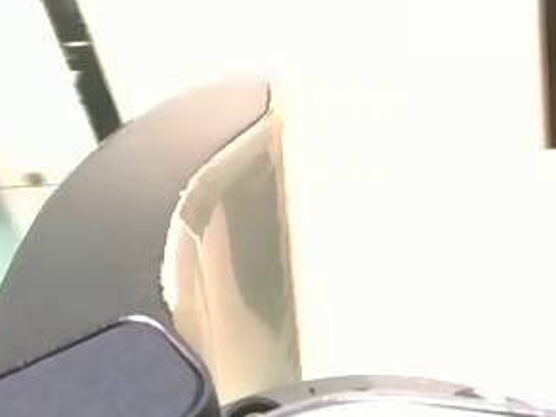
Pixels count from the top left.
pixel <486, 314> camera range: 34.1 cm
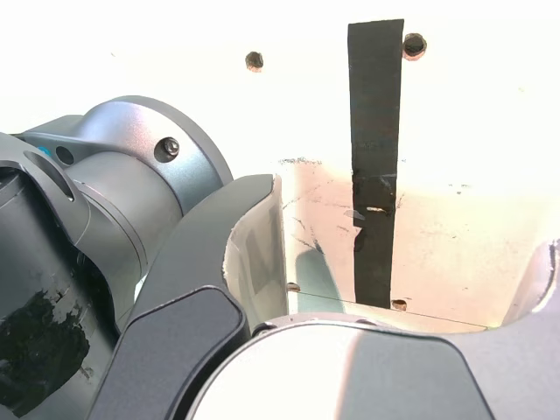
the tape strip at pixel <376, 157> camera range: 15.4 cm
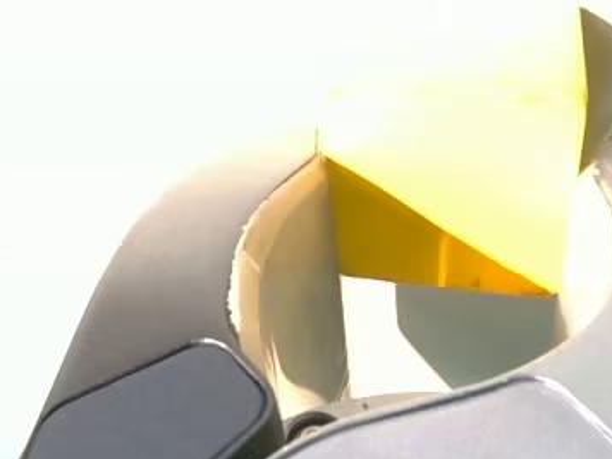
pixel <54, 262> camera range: 22.2 cm
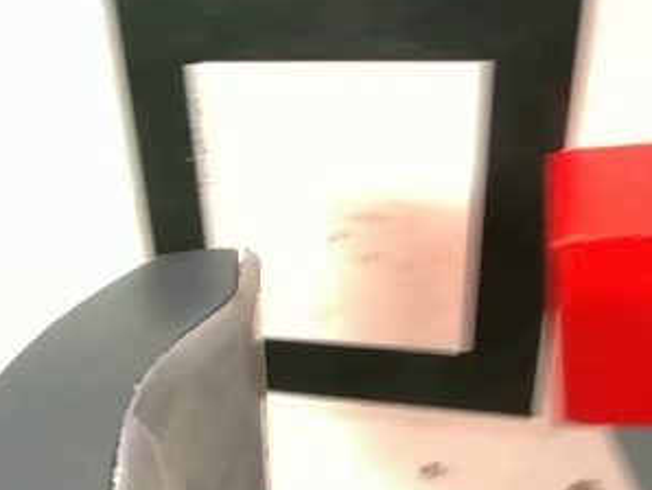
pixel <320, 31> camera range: 18.0 cm
